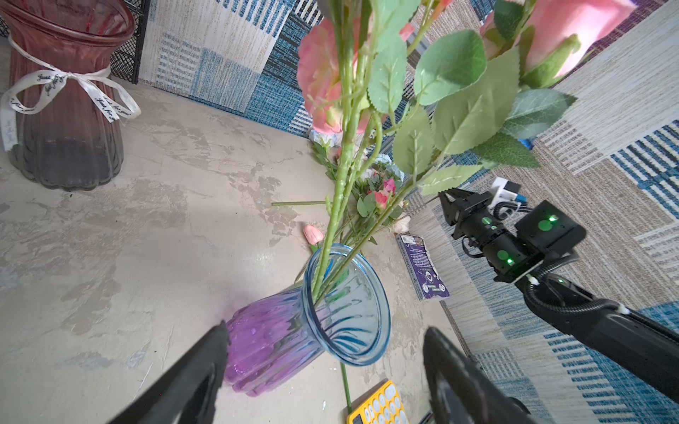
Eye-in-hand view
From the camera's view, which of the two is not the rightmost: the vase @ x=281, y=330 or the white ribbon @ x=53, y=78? The white ribbon
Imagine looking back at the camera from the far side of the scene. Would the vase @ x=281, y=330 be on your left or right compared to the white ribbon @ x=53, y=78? Left
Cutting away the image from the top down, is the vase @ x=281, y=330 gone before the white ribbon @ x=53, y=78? No
